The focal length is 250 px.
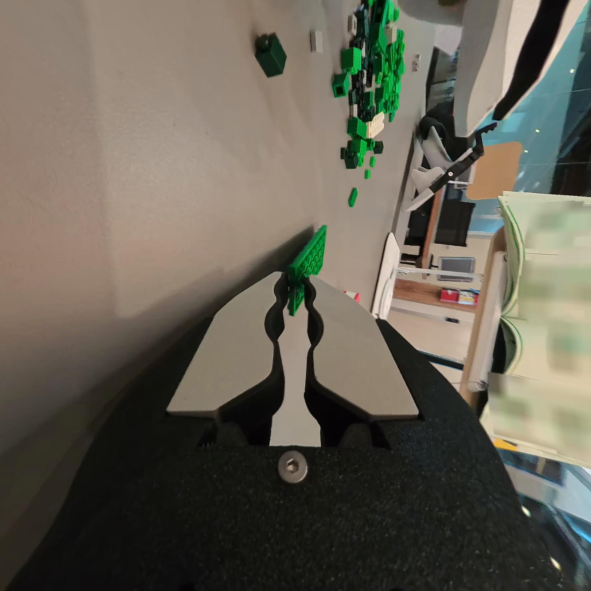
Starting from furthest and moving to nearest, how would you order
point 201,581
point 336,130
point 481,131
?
1. point 481,131
2. point 336,130
3. point 201,581

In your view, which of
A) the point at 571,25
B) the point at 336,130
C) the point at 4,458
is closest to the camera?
the point at 4,458

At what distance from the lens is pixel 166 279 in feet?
0.281

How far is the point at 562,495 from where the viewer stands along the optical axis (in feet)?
8.765

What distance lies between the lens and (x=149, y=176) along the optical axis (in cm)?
7.5

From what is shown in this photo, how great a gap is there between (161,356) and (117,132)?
0.226ft

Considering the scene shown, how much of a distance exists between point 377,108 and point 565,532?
212.58 inches

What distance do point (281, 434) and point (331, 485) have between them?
6.43 inches

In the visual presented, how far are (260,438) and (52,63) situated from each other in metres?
0.178

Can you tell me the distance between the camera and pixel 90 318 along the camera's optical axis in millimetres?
68

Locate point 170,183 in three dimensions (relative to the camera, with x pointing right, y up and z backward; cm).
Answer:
(-4.1, 3.6, -8.0)

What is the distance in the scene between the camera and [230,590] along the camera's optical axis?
3.6 centimetres

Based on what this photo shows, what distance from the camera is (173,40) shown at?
0.240 feet

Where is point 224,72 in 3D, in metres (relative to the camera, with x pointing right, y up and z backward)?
(-0.026, 0.081, -0.090)

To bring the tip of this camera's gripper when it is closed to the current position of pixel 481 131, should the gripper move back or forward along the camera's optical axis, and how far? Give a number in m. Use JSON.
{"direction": "forward", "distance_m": 0.273}

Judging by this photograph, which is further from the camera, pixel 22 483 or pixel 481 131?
pixel 481 131

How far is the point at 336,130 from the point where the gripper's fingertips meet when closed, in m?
0.117

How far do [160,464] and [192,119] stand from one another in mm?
99

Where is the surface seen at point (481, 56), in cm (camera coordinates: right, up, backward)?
(7.5, 9.6, -10.0)

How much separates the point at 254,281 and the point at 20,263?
83 mm

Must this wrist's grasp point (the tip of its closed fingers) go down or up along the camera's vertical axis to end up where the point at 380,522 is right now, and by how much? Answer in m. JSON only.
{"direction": "down", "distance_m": 0.049}

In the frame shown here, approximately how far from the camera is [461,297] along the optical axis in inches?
82.49

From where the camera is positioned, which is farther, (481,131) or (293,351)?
(481,131)

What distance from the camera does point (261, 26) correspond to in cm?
10.0

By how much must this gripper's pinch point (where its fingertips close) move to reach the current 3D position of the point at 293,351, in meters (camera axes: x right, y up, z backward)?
(-0.002, -0.052, -0.040)

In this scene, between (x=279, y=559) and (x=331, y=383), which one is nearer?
(x=279, y=559)

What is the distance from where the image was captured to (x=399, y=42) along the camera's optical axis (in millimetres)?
243
